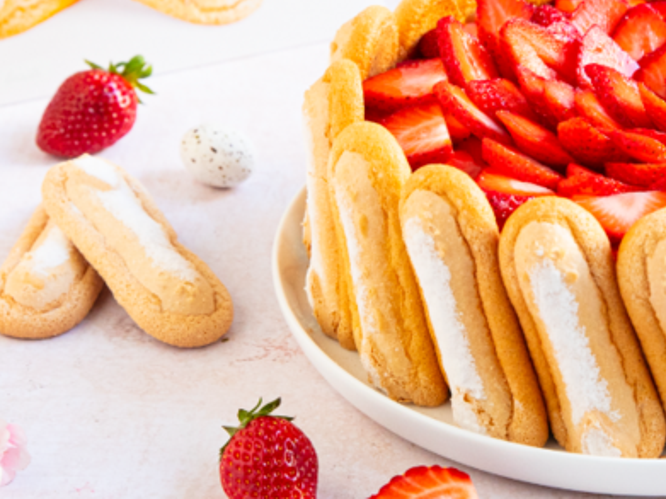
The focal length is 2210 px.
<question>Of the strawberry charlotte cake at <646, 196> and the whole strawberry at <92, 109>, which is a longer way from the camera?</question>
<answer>the whole strawberry</answer>
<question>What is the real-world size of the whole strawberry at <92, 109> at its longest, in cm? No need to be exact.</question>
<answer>about 5cm</answer>
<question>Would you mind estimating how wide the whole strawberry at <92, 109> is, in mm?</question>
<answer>about 28mm</answer>
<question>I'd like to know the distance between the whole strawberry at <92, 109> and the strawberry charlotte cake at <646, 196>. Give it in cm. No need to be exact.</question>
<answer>about 23cm</answer>
